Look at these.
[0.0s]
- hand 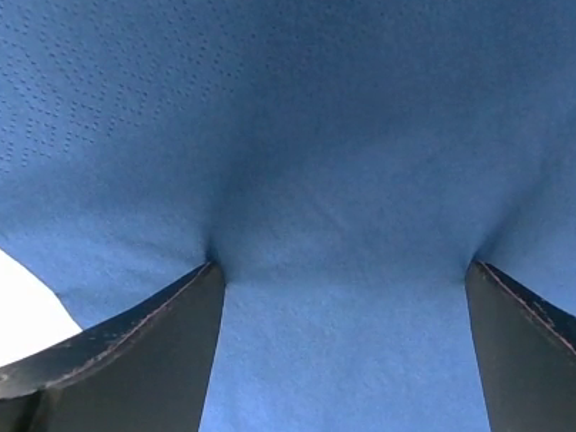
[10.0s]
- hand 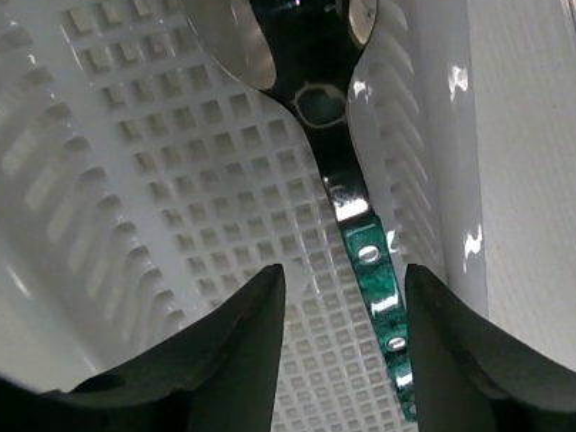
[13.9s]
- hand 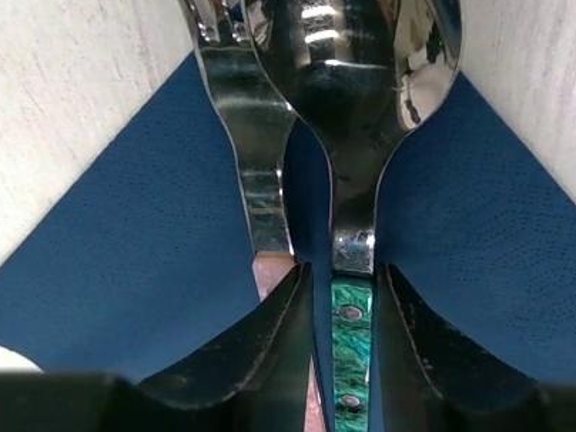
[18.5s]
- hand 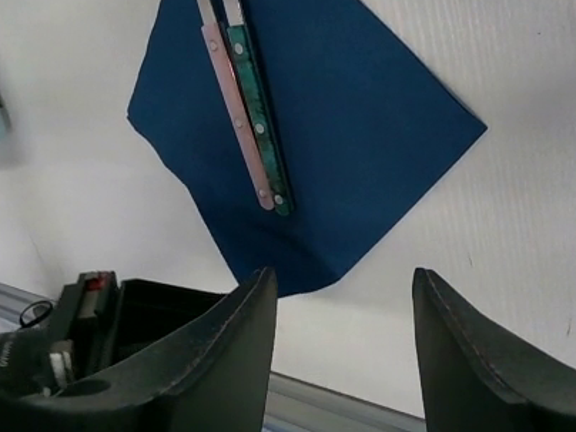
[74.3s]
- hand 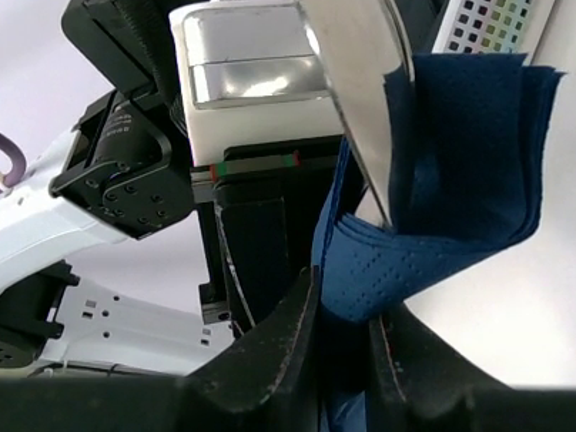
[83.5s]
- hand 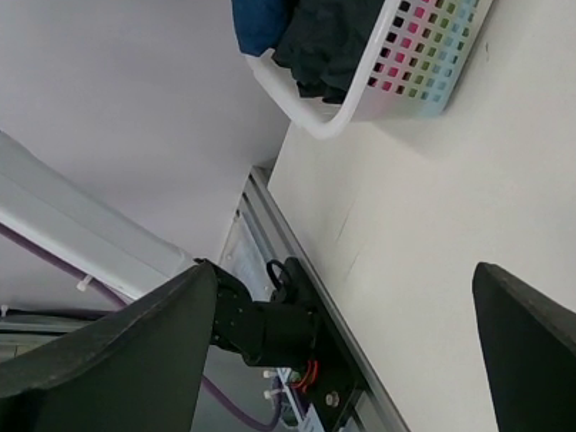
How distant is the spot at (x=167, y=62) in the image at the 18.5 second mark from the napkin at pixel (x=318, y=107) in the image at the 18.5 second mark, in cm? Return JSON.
{"estimate_cm": 12.5}
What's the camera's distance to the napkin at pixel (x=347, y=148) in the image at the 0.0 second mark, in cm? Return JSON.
{"estimate_cm": 13.0}
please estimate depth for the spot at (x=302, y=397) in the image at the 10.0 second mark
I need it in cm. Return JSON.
{"estimate_cm": 22.0}
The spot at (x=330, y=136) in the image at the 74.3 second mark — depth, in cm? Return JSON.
{"estimate_cm": 19.5}
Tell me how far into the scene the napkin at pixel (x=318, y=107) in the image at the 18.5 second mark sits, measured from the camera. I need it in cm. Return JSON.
{"estimate_cm": 30.5}
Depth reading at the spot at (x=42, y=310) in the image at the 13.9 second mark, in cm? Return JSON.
{"estimate_cm": 21.0}
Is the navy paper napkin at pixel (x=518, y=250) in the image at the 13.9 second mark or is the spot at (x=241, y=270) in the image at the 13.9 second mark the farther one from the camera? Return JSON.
{"estimate": "spot at (x=241, y=270) in the image at the 13.9 second mark"}
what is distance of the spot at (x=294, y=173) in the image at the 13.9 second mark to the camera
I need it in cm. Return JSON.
{"estimate_cm": 14.3}
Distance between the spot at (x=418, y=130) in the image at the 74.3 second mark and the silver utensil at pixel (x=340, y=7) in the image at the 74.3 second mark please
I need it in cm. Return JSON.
{"estimate_cm": 2.7}
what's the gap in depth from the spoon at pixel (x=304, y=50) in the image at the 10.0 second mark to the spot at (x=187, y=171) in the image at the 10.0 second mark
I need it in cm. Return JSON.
{"estimate_cm": 3.4}
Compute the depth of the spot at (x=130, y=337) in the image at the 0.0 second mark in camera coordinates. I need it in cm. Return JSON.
{"estimate_cm": 9.7}
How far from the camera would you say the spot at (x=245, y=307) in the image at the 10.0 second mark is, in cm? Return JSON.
{"estimate_cm": 11.0}
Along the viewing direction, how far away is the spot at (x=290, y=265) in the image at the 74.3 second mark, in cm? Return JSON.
{"estimate_cm": 19.4}
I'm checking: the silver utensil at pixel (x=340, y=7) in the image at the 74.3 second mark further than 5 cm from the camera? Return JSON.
{"estimate": true}
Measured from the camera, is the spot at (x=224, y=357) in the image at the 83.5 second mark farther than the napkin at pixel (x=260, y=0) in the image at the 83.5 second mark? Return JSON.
{"estimate": true}
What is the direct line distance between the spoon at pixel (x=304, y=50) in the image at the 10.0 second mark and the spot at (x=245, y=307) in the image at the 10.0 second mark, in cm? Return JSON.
{"estimate_cm": 5.8}
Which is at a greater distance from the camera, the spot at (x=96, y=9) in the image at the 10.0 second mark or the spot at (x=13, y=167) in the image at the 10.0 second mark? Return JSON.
{"estimate": "spot at (x=13, y=167) in the image at the 10.0 second mark"}
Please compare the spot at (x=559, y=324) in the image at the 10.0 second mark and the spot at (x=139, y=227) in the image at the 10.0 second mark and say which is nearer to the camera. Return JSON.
{"estimate": "spot at (x=139, y=227) in the image at the 10.0 second mark"}
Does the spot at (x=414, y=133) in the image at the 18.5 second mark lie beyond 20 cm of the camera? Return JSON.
{"estimate": true}
